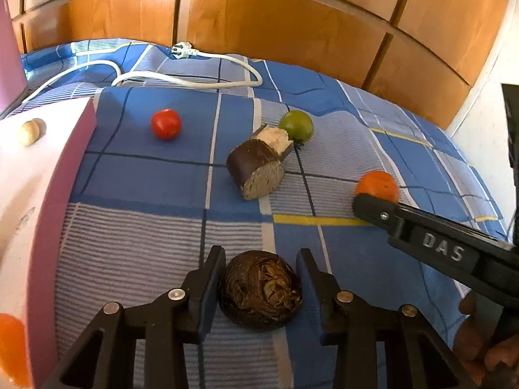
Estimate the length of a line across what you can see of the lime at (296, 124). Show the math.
True span ≈ 3.2 cm
Opposite edges: (285, 113), (310, 138)
Apparent span = sqrt((310 - 285)^2 + (138 - 113)^2) = 35 px
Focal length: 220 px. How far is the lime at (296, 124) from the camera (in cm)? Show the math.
Depth = focal length * true span / apparent span = 220 * 3.2 / 35 = 20.1 cm
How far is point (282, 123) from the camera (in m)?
0.197
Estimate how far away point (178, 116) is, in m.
0.171
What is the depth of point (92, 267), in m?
0.096
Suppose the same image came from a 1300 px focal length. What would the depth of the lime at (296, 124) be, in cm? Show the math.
Depth = focal length * true span / apparent span = 1300 * 3.2 / 35 = 118.9 cm
